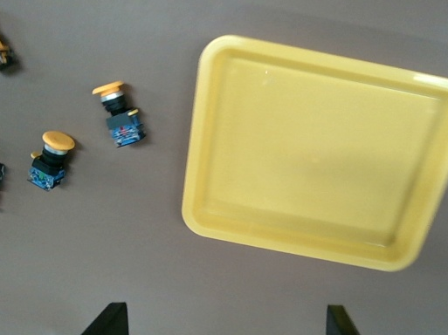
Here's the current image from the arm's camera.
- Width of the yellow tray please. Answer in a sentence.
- Measured across, the yellow tray comes to 0.331 meters.
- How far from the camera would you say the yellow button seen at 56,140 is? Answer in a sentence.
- Measured from the camera, the yellow button seen at 56,140 is 0.444 meters away.
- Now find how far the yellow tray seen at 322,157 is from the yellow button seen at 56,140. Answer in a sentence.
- The Euclidean distance from the yellow button seen at 56,140 to the yellow tray seen at 322,157 measures 0.355 meters.
